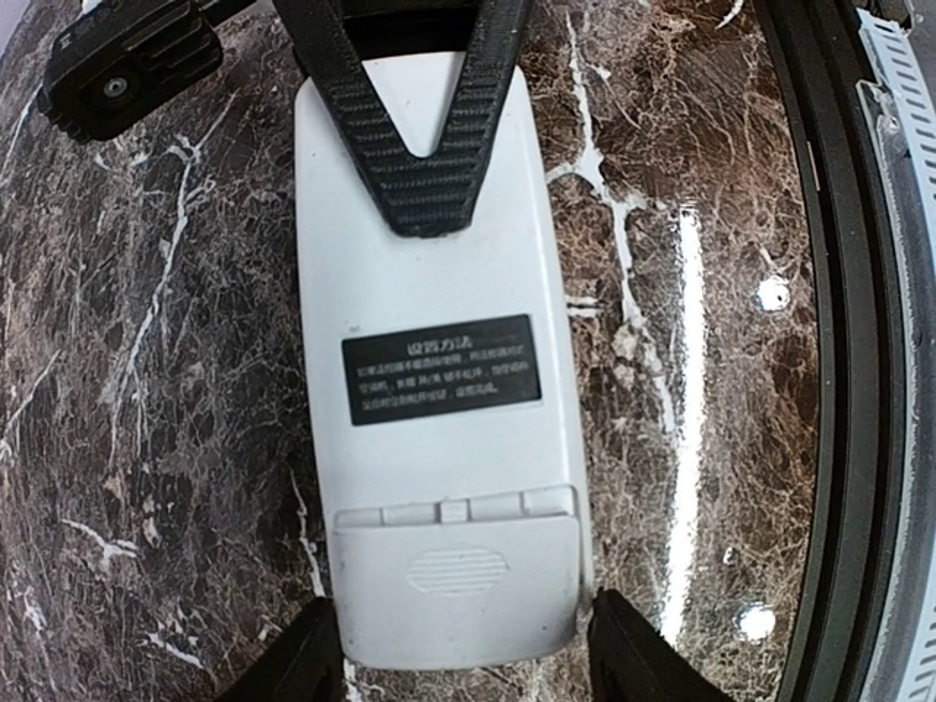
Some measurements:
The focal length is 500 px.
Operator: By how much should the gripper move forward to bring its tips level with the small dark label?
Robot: About 1 in
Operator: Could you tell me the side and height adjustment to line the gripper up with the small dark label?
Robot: Left 0 in, up 2 in
